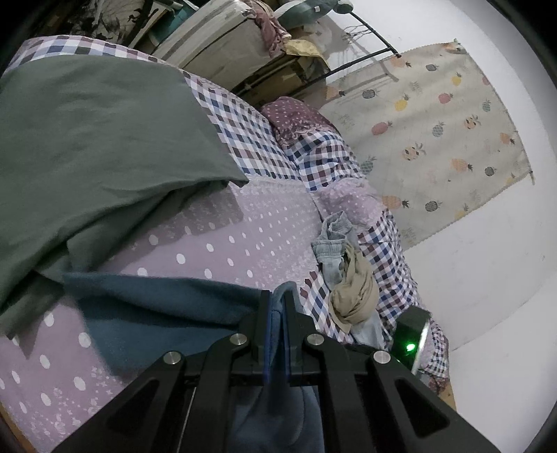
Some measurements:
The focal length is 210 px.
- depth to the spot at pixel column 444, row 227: 1.06 m
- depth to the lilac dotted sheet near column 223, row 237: 0.23 m
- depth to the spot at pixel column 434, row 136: 0.94 m
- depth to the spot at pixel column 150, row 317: 0.11 m
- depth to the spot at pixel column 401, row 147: 1.05 m
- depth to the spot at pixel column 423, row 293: 1.19 m
